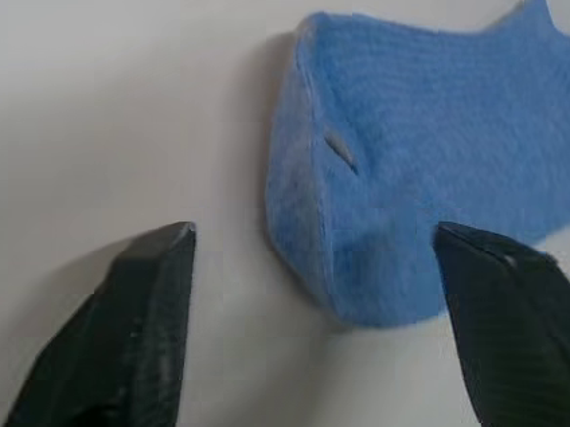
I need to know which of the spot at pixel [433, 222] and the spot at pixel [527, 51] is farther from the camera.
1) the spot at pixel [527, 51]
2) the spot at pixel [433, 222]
1)
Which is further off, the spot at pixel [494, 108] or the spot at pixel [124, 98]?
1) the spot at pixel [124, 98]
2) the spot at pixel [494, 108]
2)
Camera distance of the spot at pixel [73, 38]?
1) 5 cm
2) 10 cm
2)
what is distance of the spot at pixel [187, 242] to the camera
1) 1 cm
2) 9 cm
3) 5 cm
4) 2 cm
2)
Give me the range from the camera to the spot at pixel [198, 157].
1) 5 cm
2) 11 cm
2)
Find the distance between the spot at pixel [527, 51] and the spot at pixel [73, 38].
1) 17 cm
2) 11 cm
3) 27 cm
1)
